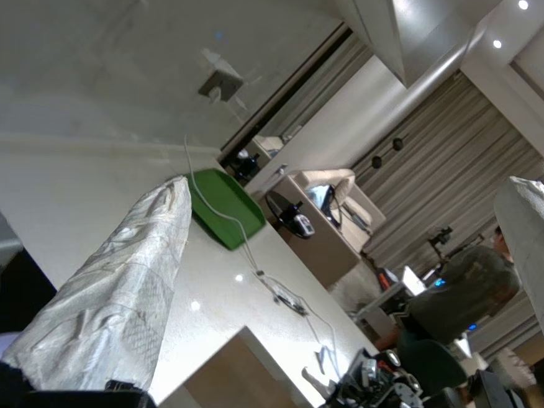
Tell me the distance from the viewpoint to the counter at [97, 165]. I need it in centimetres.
109.0 cm
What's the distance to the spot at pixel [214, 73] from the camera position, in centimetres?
120.7 cm
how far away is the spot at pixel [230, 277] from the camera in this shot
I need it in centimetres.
114.8 cm
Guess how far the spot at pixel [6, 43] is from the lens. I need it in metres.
0.727 m
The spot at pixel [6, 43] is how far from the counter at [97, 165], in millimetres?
401 mm
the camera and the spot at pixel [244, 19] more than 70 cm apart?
Yes
